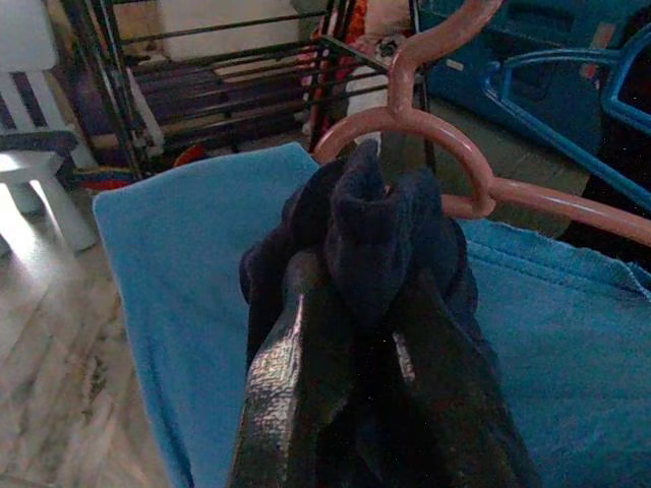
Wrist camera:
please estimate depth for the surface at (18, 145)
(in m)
It's roughly 1.034 m from the lens.
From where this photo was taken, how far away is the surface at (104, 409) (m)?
That's 0.795 m.
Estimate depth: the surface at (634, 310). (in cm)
Close to 13.0 cm.
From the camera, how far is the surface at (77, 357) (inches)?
It's about 34.5 in away.
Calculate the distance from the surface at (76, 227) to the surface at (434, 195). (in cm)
About 120.6 cm, straight-line.
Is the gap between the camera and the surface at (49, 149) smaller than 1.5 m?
Yes.
